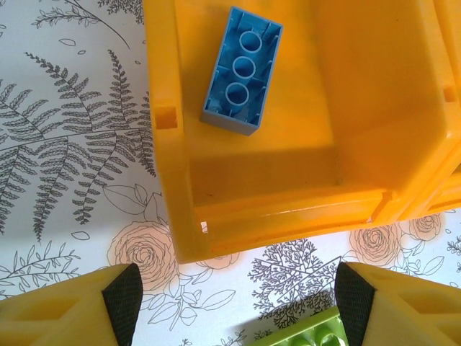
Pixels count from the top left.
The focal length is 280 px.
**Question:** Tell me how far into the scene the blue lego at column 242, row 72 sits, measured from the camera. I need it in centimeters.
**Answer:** 16.1 cm or so.

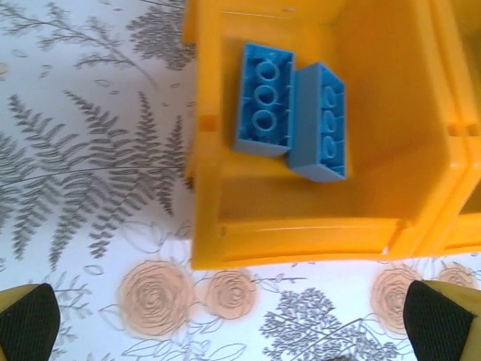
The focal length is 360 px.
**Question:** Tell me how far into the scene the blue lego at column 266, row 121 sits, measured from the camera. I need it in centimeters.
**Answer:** 21.0 cm or so.

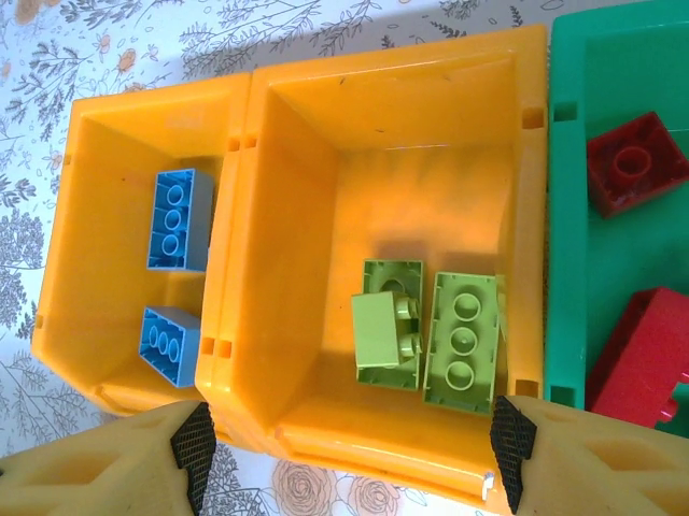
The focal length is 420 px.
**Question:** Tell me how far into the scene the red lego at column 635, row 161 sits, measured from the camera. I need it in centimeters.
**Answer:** 17.3 cm or so.

